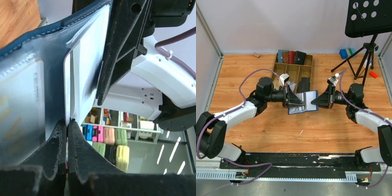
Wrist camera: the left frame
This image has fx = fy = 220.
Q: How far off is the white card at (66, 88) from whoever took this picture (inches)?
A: That's 4.7in.
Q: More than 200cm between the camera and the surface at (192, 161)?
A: yes
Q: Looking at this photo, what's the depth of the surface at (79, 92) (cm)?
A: Approximately 14.2cm.
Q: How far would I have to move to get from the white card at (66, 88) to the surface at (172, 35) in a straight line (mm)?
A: I get 636mm.
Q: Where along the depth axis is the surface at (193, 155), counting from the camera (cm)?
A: Somewhere near 443.3cm.
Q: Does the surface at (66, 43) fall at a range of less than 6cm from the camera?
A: no
